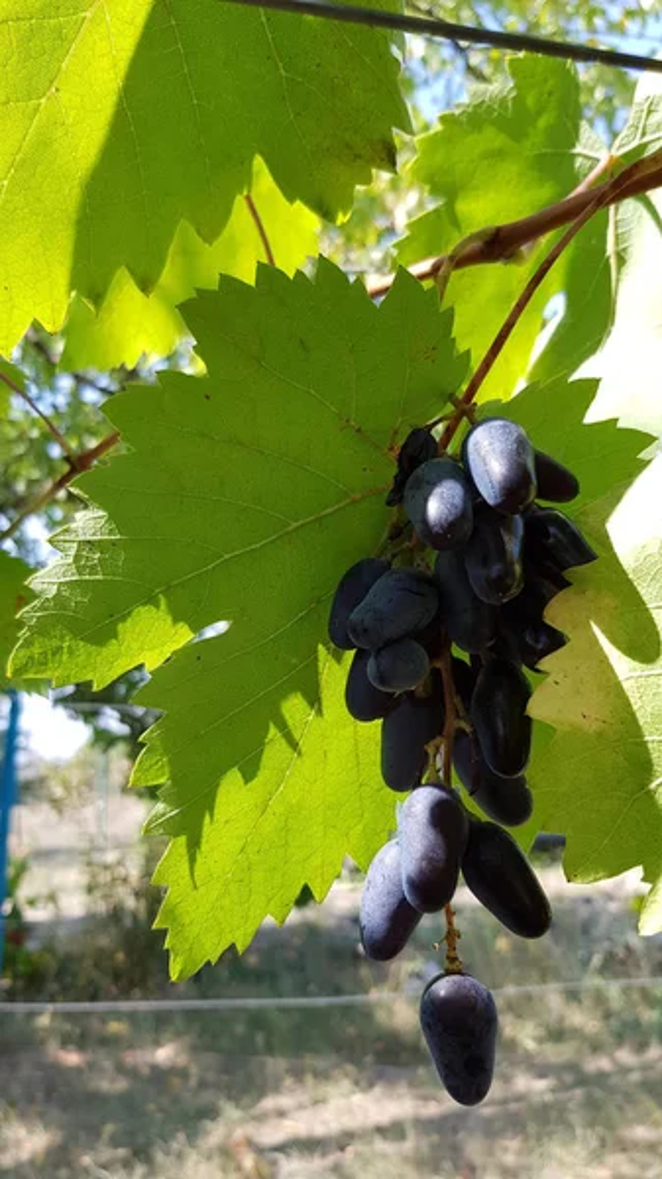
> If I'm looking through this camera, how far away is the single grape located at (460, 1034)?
Roughly 36.7 cm.
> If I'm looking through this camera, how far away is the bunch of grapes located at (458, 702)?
Roughly 39.7 cm.
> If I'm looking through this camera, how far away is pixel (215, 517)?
Roughly 42.8 cm.
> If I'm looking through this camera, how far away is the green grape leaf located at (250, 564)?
Roughly 43.2 cm.
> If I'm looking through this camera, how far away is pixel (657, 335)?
Roughly 53.3 cm.
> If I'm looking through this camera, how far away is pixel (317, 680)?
Roughly 44.0 cm.
